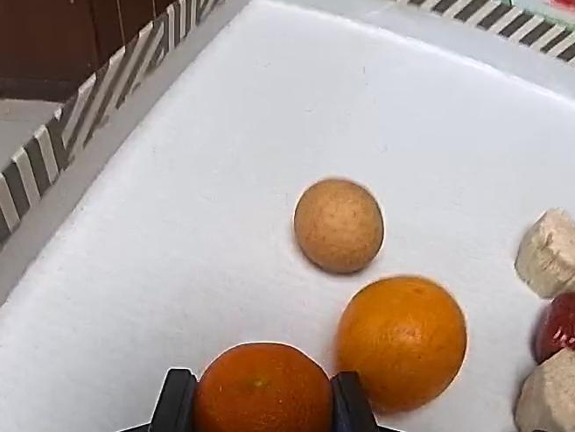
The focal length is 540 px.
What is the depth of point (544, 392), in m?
0.123
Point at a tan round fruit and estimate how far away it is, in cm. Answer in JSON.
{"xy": [340, 225], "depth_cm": 14.7}
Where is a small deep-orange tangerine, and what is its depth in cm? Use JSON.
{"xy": [263, 412], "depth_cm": 10.3}
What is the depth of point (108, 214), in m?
0.167
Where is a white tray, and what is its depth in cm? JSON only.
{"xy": [180, 145], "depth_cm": 19.0}
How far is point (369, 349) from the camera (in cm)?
12.0
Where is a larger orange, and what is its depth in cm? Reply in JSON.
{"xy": [401, 343], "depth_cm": 11.8}
